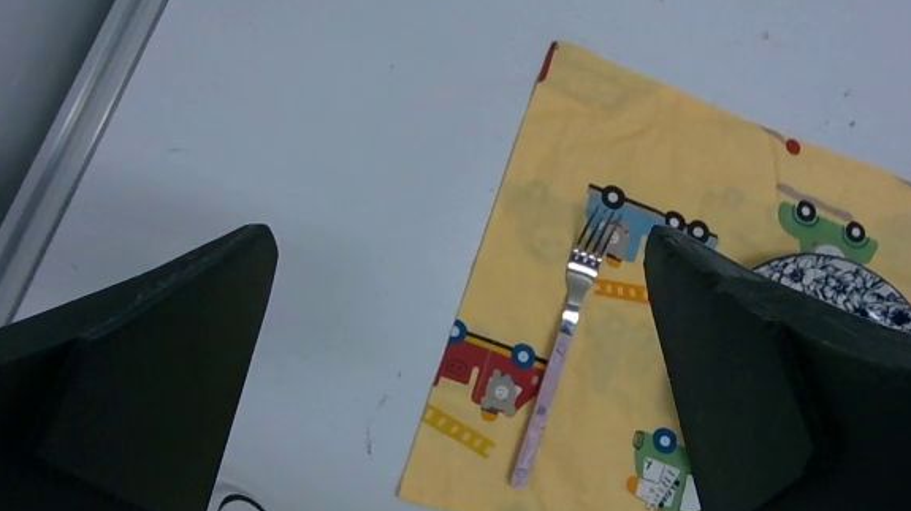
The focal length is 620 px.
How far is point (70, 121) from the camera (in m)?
0.450
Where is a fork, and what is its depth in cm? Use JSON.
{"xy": [594, 239], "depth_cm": 48.3}
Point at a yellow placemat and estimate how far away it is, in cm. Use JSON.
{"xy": [612, 136], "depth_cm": 49.8}
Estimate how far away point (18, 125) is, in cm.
48.0
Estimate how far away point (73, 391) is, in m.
0.077
